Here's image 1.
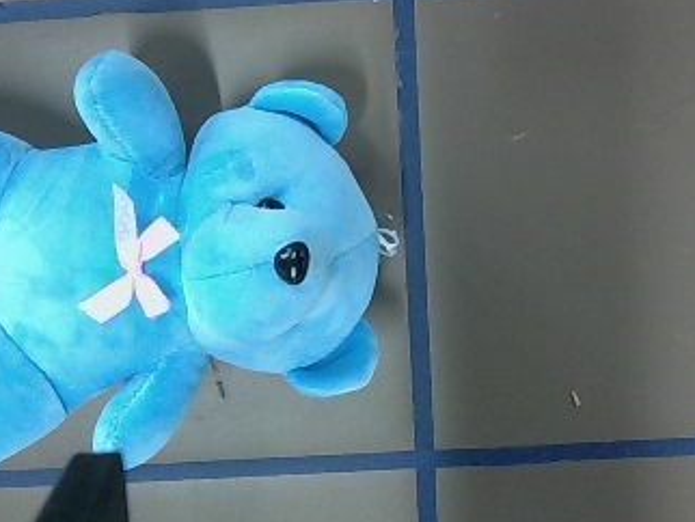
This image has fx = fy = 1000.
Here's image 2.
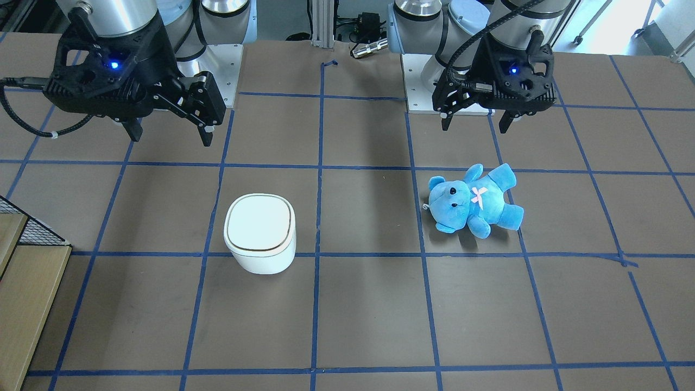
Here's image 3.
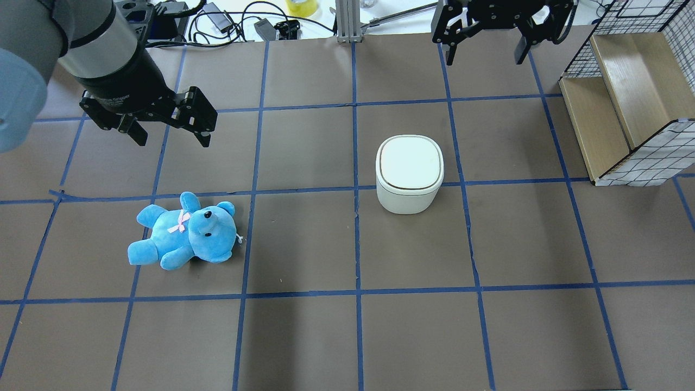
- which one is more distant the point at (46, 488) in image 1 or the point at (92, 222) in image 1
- the point at (46, 488) in image 1
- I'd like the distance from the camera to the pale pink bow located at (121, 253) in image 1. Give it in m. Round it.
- 0.42m
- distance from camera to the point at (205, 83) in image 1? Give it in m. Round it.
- 0.47m
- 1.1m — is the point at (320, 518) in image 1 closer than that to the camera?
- yes
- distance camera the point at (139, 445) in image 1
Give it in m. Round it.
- 0.43m
